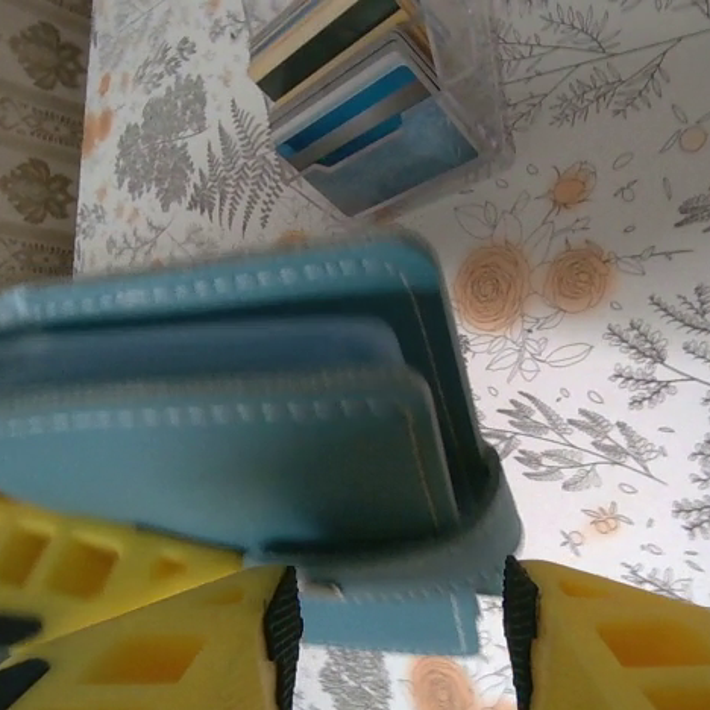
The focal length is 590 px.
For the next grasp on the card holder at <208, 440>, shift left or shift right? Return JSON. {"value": "left"}
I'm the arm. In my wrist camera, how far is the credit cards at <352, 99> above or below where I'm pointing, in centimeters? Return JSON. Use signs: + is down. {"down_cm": -6.7}
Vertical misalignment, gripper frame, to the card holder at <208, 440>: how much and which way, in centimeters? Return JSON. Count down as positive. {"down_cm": -3.3}
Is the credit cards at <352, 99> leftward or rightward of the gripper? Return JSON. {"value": "left"}
